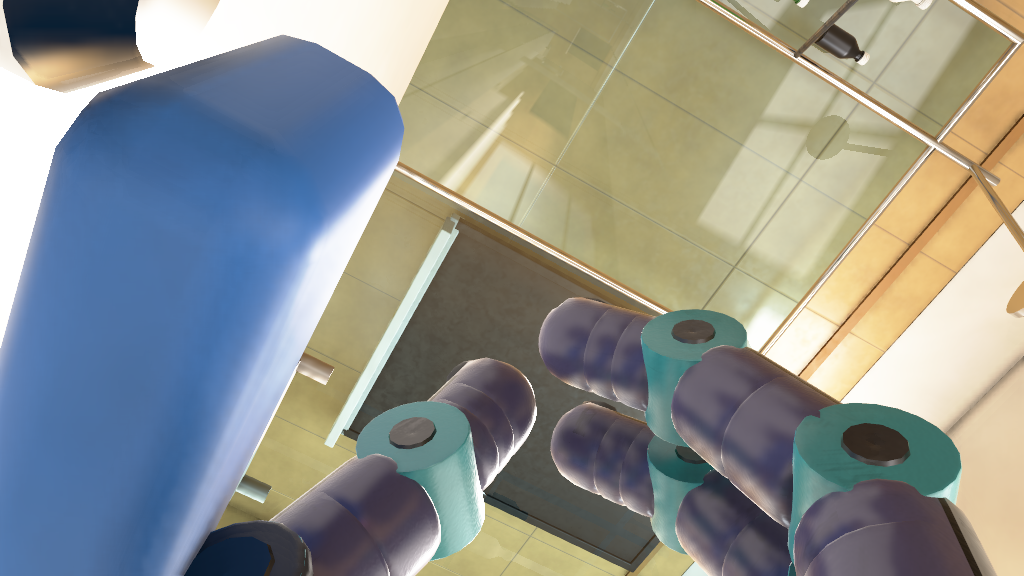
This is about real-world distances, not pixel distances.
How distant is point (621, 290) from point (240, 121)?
79.76 inches

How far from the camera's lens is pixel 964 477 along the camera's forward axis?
85.33 inches

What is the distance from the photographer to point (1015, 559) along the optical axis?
1.904 metres

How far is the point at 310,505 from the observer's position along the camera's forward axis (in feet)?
0.285

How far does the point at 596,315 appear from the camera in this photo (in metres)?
0.104

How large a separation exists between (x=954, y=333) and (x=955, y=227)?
1.108 feet

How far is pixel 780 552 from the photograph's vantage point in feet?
0.283

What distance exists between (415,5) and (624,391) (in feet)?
1.666

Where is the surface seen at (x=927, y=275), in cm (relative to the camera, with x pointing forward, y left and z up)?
(210.3, -119.4, 3.6)

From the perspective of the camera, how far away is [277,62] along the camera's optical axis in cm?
5.6

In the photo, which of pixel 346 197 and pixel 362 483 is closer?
pixel 346 197

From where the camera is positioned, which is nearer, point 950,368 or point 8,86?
point 8,86

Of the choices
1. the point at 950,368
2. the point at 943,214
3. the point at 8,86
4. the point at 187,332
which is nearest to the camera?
the point at 187,332

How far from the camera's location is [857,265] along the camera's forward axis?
6.899 feet

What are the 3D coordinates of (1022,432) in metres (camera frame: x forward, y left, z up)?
(2.064, -1.440, -0.408)

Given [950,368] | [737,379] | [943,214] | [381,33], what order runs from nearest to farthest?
[737,379], [381,33], [943,214], [950,368]

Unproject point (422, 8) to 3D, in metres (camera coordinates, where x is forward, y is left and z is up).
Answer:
(0.589, 0.072, 0.225)

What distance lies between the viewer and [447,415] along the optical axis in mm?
101

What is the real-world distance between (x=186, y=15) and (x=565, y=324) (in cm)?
6.2

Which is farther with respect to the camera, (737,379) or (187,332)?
(737,379)

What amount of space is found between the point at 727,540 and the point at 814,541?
0.027 metres

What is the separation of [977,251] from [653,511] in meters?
2.345

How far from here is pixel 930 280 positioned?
2.109 m
